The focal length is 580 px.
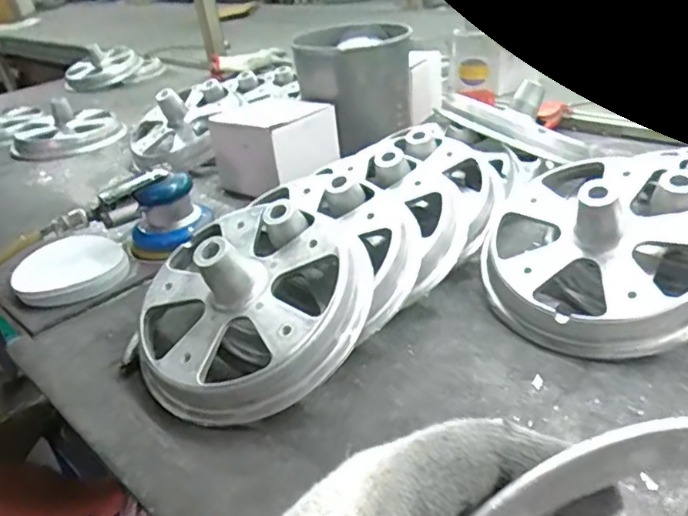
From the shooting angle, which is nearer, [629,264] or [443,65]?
[629,264]

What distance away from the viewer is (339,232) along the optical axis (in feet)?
1.668

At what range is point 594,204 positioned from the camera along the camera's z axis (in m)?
0.472

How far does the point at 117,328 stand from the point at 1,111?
37.63 inches

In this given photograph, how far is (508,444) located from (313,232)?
32.0 cm

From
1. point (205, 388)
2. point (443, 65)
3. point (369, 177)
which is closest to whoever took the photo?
point (205, 388)

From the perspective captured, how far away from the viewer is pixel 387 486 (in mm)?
179

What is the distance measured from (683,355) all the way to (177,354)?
0.403 m

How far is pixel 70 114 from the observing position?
1071mm

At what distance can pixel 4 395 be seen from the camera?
158.7cm

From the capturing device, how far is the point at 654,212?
0.508m

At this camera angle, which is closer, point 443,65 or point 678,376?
point 678,376

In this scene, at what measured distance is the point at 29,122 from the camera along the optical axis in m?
1.180

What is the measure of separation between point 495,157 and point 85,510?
82.8cm

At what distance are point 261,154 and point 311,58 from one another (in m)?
0.159

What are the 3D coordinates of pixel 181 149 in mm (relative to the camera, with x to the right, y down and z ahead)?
(-242, -161, 863)

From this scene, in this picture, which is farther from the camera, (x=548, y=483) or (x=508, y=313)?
(x=508, y=313)

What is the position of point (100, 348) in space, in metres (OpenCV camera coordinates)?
(-0.231, 0.086, 0.549)

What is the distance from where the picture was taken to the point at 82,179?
90.5cm

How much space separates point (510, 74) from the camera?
1038 mm

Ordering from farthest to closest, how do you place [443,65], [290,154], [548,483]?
[443,65] > [290,154] > [548,483]

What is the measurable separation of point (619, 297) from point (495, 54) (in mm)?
682

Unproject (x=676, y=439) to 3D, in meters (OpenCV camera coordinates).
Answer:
(0.098, 0.054, 0.172)
